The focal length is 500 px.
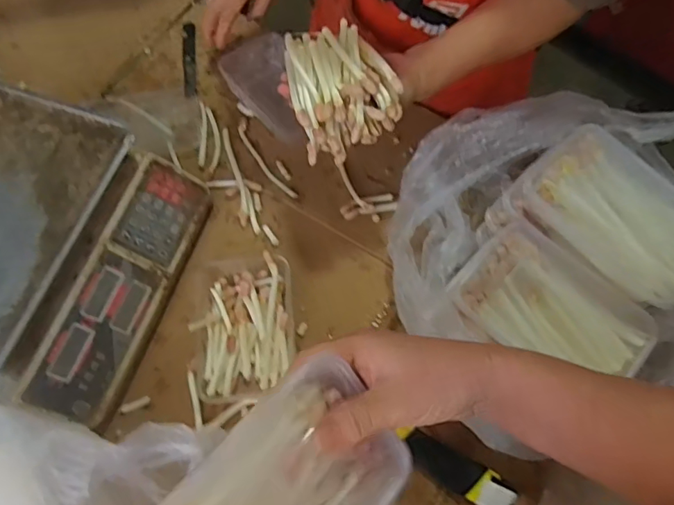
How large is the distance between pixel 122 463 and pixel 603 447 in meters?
0.341

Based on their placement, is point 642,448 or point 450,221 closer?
point 642,448

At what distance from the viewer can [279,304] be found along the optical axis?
0.599 meters

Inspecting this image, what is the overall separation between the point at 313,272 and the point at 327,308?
0.049 m

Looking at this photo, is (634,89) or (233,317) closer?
(233,317)

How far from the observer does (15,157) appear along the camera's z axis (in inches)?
21.98

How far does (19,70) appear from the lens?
70.6cm

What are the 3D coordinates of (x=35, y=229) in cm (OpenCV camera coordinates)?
(-33.1, -2.5, 53.8)

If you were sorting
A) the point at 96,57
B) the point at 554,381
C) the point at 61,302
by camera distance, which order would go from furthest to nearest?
the point at 96,57 > the point at 61,302 > the point at 554,381

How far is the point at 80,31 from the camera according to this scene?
745 millimetres

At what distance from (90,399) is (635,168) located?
61.4 centimetres

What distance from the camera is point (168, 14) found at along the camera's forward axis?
0.761 meters

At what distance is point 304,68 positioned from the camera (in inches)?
20.63

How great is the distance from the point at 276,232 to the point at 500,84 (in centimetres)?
37.2

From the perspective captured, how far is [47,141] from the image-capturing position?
571mm

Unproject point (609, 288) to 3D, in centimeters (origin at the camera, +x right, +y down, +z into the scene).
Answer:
(25.7, 3.5, 48.8)

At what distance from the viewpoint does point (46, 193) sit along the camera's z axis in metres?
0.550

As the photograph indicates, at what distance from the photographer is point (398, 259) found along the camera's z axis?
1.922 ft

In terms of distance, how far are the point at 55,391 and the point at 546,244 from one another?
1.728 feet

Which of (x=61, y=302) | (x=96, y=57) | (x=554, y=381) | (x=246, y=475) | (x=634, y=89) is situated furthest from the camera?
(x=634, y=89)

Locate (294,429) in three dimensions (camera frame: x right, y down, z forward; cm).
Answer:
(-2.6, 11.0, 31.0)

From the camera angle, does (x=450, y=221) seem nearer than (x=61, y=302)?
No

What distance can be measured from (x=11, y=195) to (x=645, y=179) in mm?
661
